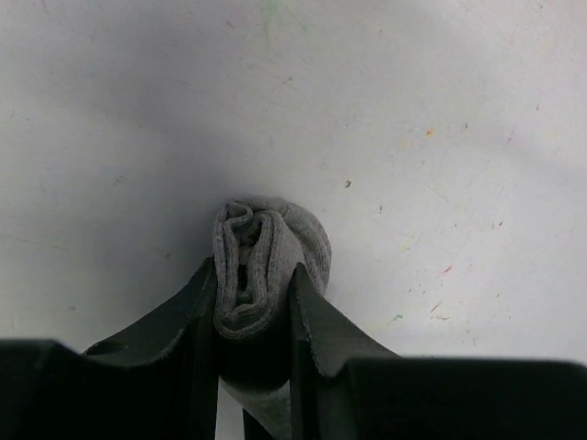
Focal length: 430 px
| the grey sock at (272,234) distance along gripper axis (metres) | 0.007 |
